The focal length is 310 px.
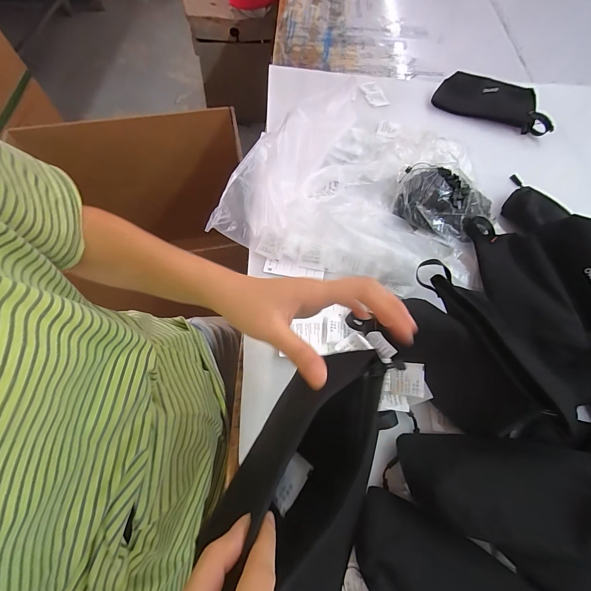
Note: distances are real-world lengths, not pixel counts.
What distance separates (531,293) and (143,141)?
1.163 m

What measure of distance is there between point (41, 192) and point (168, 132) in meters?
0.887

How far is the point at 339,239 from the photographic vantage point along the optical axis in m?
0.409

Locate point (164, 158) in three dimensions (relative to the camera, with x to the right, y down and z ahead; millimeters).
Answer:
(-455, -475, 1072)

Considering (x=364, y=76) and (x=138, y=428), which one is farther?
(x=364, y=76)

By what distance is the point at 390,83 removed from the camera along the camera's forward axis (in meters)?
0.689

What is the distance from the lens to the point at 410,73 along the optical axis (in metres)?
0.722

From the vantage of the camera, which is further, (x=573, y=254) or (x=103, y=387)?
(x=573, y=254)

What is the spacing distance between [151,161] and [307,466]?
1.159m

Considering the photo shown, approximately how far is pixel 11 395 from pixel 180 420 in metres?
0.149

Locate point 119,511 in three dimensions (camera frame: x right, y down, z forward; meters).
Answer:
(-0.145, 0.179, 0.259)

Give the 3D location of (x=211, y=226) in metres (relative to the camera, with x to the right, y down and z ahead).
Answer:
(-0.128, -0.104, 0.471)

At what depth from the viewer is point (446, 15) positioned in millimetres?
905

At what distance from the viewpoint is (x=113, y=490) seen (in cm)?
25.7

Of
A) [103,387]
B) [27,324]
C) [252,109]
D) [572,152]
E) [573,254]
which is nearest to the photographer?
[27,324]

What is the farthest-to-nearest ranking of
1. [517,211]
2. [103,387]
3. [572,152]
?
[572,152]
[517,211]
[103,387]

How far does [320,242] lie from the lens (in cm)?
42.4

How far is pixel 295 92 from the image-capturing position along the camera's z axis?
0.780 metres

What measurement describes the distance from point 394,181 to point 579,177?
2.188 ft

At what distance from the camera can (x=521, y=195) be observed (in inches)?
19.55

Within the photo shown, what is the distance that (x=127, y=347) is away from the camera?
0.913 ft

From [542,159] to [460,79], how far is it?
1.127 ft

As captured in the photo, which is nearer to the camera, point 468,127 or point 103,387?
point 103,387
